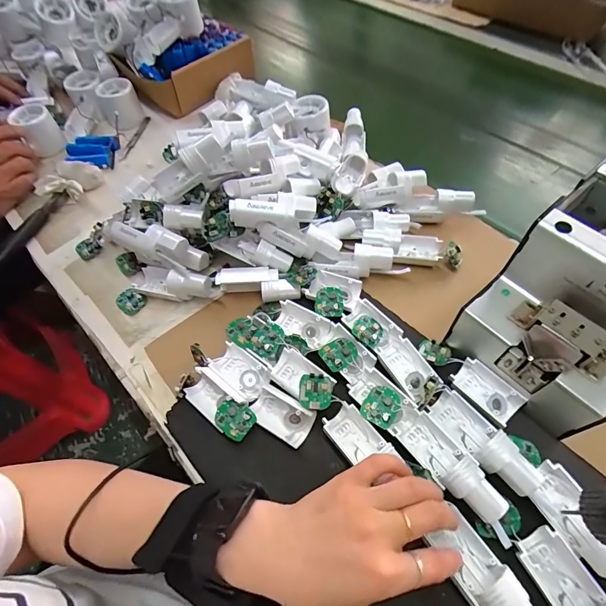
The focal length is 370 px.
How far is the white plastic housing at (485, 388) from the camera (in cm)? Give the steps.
Endpoints: (461, 365), (516, 412)
Actual span ≈ 6.4 cm
Span in pixels = √((516 - 461)² + (412 - 365)²) = 72 px
Depth = focal length × actual span / span in pixels = 370 × 6.4 / 72 = 32.9 cm
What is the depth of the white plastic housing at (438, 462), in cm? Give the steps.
Endpoints: (349, 392), (512, 545)
Actual span ≈ 18.2 cm
Span in pixels = √((512 - 349)² + (545 - 392)²) = 224 px
Depth = focal length × actual span / span in pixels = 370 × 18.2 / 224 = 30.1 cm
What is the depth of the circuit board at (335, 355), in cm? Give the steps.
Endpoints: (324, 363), (354, 343)
Actual span ≈ 3.4 cm
Span in pixels = √((354 - 324)² + (363 - 343)²) = 36 px
Depth = focal length × actual span / span in pixels = 370 × 3.4 / 36 = 34.9 cm
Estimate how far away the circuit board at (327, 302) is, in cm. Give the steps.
Endpoints: (329, 286), (329, 318)
Actual span ≈ 3.3 cm
Span in pixels = 318 - 286 = 32 px
Depth = focal length × actual span / span in pixels = 370 × 3.3 / 32 = 38.2 cm
